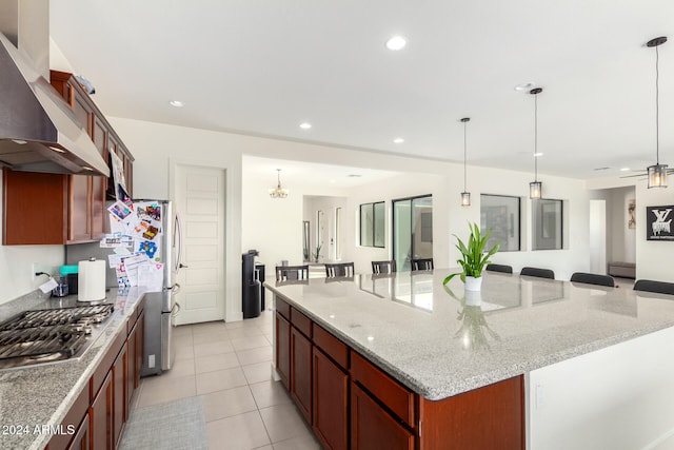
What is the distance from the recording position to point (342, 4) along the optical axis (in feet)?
6.40

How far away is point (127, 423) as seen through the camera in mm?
2234

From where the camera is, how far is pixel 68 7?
2.03 meters

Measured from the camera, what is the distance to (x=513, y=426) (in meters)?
1.33

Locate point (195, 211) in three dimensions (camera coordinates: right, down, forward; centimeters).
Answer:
(-208, -20, 456)

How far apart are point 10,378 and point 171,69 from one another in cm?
257

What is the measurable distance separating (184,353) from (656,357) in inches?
160

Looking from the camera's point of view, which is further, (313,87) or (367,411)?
(313,87)

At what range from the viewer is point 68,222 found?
1931mm

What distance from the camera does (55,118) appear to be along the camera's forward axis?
49.3 inches

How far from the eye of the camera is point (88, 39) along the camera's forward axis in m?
2.36

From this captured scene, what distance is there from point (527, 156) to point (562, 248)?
3.82 meters

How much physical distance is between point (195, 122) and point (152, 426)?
136 inches

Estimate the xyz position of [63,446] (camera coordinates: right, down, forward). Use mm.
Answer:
(-918, 743, 1042)

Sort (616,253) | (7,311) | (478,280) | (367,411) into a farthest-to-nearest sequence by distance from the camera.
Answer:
(616,253) → (478,280) → (7,311) → (367,411)

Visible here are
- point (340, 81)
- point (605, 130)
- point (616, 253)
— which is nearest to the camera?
point (340, 81)

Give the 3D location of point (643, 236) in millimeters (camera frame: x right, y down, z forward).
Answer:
(7072, 267, 7148)

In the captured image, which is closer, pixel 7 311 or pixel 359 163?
pixel 7 311

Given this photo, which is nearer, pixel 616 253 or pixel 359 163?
pixel 359 163

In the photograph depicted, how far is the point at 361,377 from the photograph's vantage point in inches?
57.0

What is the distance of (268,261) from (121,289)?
603 centimetres

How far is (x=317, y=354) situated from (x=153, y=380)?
1973 mm

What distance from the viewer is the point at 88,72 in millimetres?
2828
